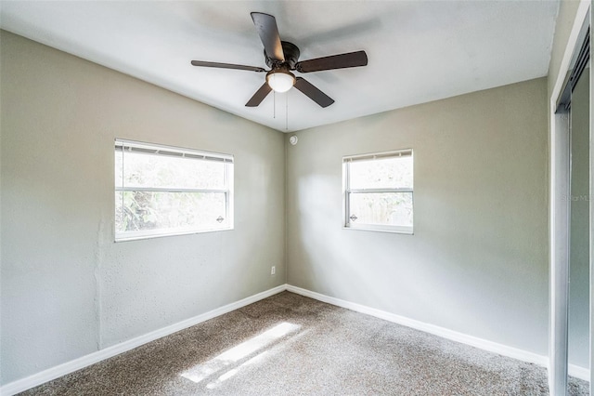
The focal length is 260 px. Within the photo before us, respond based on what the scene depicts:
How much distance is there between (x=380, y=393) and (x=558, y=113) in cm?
234

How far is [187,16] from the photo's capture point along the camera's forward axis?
64.7 inches

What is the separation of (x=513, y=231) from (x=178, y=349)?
10.8 feet

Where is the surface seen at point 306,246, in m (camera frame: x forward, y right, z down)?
(3.93, 0.15, 0.73)

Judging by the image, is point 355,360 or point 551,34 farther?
point 355,360

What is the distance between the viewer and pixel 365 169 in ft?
11.3

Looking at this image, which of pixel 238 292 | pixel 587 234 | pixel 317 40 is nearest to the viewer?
pixel 587 234

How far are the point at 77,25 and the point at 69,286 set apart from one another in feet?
6.35

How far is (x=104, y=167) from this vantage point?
232cm

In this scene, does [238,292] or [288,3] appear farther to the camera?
[238,292]

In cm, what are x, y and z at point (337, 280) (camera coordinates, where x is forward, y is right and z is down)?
(359, 55, 112)

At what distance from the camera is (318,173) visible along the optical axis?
149 inches

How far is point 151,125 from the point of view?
2.62 m

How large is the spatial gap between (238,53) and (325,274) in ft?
9.50

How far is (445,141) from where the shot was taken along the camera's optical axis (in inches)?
108

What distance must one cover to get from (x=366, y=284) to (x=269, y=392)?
5.86ft

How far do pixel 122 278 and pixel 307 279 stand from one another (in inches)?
92.6

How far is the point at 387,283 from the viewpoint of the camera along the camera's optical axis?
3143 mm

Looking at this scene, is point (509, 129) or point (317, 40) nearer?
point (317, 40)

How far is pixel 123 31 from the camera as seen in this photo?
1.80 metres

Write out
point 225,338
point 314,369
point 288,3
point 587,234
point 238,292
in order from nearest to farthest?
point 587,234 → point 288,3 → point 314,369 → point 225,338 → point 238,292

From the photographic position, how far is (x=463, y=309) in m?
2.64

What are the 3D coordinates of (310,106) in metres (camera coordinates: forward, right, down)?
(3.02, 0.15, -1.05)
